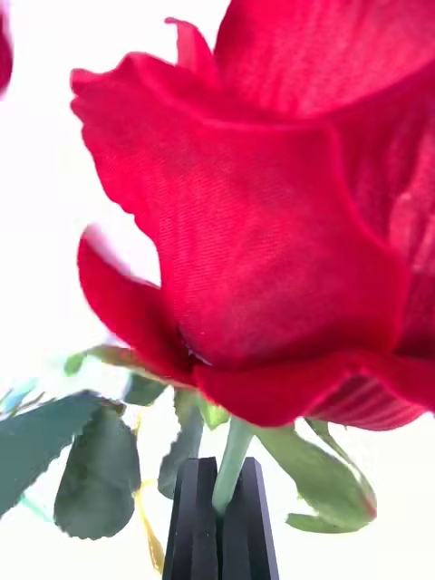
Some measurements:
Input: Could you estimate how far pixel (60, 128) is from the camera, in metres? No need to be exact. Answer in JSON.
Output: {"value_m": 0.16}
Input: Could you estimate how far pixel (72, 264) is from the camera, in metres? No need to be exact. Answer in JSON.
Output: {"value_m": 0.18}
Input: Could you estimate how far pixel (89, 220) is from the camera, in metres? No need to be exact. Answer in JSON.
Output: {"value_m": 0.18}
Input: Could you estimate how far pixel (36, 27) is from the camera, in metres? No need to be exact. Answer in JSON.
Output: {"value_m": 0.15}
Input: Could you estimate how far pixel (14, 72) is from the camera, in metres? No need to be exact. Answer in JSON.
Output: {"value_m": 0.16}
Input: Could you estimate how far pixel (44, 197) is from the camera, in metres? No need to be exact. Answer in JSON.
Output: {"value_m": 0.17}
